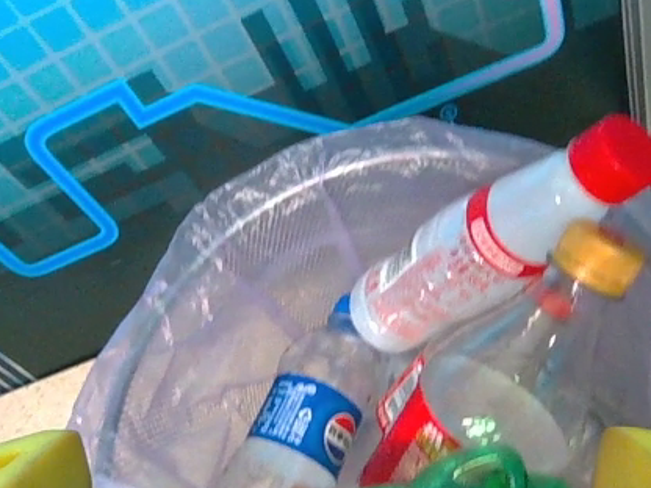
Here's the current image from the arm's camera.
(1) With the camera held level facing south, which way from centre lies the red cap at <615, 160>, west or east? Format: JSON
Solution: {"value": "west"}
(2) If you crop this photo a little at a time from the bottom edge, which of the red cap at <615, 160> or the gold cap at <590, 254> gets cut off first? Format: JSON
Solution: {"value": "the gold cap"}
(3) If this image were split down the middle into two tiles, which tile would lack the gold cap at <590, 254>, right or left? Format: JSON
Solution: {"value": "left"}
